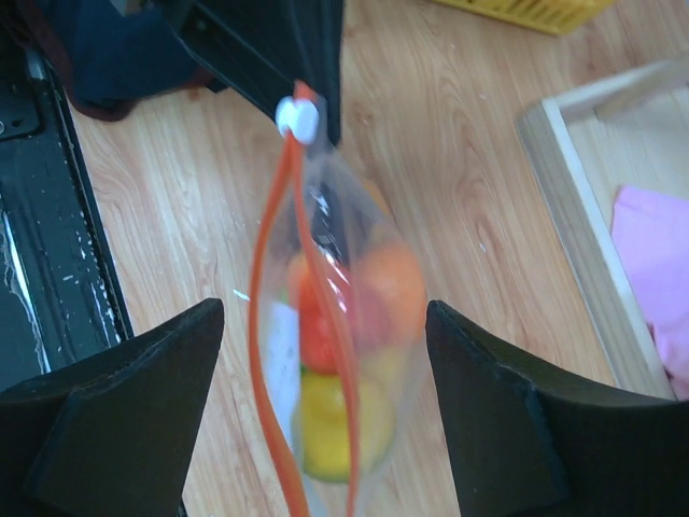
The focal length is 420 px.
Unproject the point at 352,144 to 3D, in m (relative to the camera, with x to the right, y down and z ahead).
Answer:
(0.011, -0.113, 0.429)

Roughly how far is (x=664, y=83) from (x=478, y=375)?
0.44m

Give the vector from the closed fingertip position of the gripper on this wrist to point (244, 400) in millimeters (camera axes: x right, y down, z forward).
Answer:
(-84, 116, 242)

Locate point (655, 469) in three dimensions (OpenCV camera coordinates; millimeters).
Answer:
(35, 24, 47)

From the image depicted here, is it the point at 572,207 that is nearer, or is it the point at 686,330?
the point at 572,207

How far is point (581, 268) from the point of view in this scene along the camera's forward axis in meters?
0.43

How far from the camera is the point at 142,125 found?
0.40 meters

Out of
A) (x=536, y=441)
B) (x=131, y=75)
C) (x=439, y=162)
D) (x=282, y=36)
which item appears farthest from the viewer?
(x=439, y=162)

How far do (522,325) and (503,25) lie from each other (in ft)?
1.09

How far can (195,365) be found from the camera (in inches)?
4.79

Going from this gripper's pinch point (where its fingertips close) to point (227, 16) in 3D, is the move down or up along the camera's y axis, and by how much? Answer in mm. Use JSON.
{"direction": "up", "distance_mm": 115}

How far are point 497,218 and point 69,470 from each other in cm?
43.7

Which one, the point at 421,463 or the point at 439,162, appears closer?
the point at 421,463

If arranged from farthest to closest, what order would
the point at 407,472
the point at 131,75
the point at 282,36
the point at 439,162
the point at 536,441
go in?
the point at 439,162
the point at 407,472
the point at 131,75
the point at 282,36
the point at 536,441

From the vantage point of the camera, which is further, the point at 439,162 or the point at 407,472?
the point at 439,162

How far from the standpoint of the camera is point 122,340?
0.38 meters

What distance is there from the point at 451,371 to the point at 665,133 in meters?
0.52

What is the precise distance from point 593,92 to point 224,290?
0.41 meters

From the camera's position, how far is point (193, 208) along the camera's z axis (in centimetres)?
40.2

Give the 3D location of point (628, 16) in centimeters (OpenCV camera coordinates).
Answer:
(33.8, -28.2, 48.9)

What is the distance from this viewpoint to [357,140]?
0.43 metres

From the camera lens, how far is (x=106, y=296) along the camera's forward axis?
0.39m

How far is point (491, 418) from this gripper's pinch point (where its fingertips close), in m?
0.07

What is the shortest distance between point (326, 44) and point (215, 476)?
375 millimetres

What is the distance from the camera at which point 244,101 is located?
16.48 inches

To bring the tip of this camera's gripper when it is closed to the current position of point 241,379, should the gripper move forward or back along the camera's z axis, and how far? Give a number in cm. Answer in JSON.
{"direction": "forward", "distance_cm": 24.4}

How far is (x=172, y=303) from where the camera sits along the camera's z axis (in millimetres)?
391
